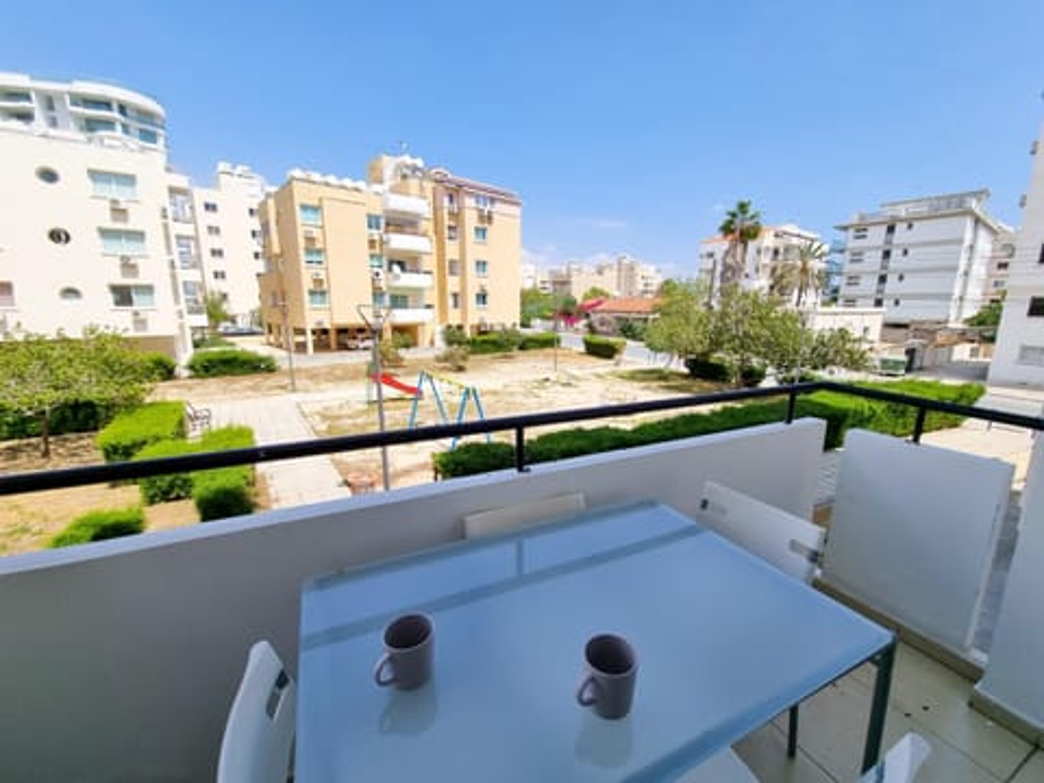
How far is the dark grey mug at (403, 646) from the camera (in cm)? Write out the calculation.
Opposite edges: (405, 613), (405, 690)
Actual size ≈ 13.7 cm
Apparent size = 690 - 613 = 77 px
Focal length ≈ 430 px
Depth = focal length · actual size / apparent size = 430 · 13.7 / 77 = 76.5 cm
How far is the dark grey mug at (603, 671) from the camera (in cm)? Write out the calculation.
Opposite edges: (616, 634), (602, 718)
Actual size ≈ 14.2 cm
Apparent size = √((616 - 602)² + (718 - 634)²) = 85 px
Depth = focal length · actual size / apparent size = 430 · 14.2 / 85 = 71.8 cm
